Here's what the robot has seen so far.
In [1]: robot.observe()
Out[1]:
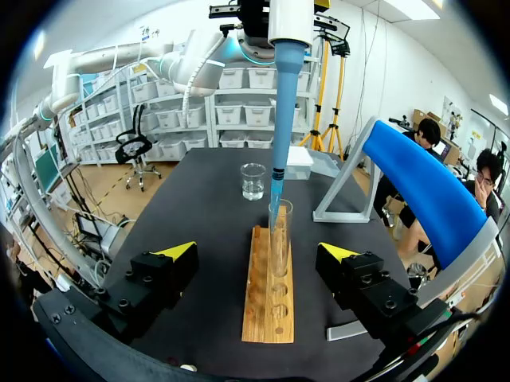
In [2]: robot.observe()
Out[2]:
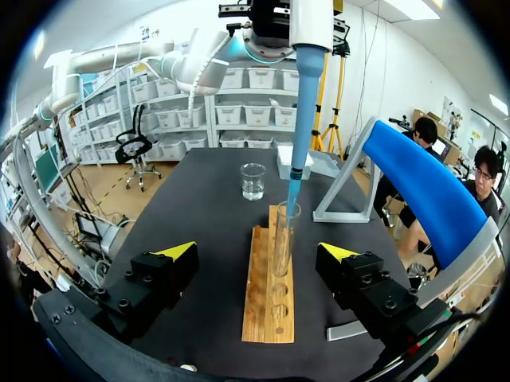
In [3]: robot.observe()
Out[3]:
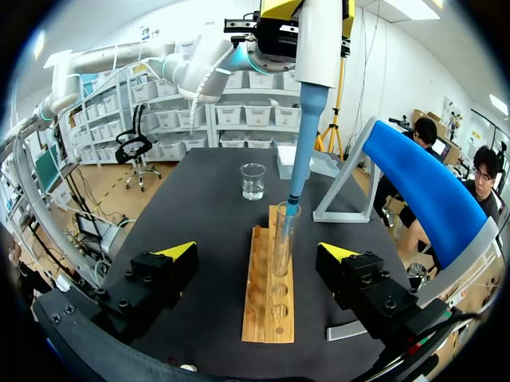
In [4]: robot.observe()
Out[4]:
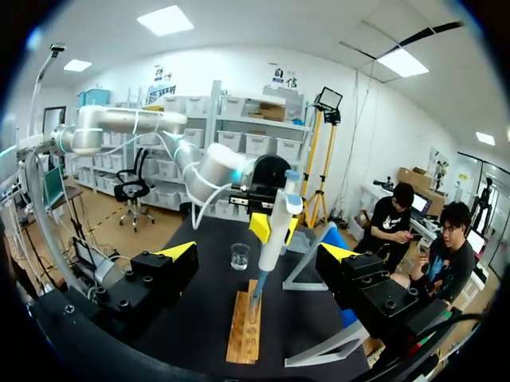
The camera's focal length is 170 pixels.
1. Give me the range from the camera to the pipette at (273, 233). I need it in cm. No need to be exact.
About 20 cm.
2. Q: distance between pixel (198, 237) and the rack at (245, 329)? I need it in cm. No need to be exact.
About 50 cm.
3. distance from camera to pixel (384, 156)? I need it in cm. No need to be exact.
About 235 cm.
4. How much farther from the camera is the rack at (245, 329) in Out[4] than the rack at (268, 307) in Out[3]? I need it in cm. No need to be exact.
10 cm.
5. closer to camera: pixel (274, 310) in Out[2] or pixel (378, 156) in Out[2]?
Pixel (274, 310) in Out[2].
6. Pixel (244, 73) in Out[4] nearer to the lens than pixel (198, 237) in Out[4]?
No.
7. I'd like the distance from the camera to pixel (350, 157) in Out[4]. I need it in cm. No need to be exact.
About 233 cm.
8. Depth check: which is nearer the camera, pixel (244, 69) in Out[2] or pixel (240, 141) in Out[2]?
Pixel (244, 69) in Out[2].
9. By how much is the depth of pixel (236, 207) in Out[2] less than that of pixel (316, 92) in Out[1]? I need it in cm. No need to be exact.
108 cm.
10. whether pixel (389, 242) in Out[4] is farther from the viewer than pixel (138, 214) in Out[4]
No.
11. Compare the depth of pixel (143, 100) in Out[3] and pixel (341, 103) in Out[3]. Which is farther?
Pixel (341, 103) in Out[3].
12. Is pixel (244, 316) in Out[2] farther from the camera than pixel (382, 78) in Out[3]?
No.
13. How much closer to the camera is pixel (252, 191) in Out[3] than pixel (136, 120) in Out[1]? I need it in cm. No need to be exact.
109 cm.
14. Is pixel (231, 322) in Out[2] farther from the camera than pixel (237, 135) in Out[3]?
No.
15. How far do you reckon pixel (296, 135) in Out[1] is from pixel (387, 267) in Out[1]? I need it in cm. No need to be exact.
About 204 cm.
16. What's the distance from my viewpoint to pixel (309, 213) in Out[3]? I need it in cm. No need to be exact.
About 42 cm.
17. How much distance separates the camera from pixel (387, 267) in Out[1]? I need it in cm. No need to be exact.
About 26 cm.
